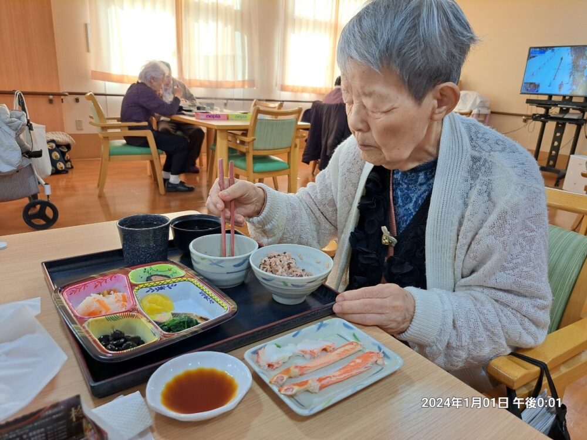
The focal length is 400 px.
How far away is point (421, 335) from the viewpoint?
0.77 meters

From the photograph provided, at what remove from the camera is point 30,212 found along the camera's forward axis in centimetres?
306

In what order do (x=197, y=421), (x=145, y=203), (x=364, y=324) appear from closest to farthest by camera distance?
(x=197, y=421), (x=364, y=324), (x=145, y=203)

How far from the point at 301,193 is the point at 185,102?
13.4 feet

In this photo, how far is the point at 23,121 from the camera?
2734 millimetres

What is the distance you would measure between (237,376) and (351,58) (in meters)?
0.62

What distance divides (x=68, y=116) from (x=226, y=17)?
8.37ft

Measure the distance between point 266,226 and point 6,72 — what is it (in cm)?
499

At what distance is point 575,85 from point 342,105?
3494mm

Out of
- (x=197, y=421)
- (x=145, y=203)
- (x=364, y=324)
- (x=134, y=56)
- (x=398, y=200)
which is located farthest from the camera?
(x=134, y=56)

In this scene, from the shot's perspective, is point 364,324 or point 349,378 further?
point 364,324

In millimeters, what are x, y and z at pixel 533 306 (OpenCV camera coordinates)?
(478, 173, 802)

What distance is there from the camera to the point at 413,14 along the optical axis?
0.74 meters

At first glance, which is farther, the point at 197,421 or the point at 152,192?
the point at 152,192

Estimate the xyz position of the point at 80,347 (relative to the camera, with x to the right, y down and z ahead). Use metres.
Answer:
(-0.32, 0.19, 0.61)

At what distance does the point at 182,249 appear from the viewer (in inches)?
38.7

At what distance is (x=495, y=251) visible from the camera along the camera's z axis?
0.81m

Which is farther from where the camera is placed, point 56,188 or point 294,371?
point 56,188

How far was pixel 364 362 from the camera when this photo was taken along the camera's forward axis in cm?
62

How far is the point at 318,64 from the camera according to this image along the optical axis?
6754 millimetres

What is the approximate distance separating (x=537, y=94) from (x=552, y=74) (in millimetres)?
375

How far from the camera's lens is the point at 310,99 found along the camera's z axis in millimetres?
7062

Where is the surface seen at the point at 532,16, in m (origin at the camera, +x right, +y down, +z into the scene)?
(3.68, -3.14, 6.21)
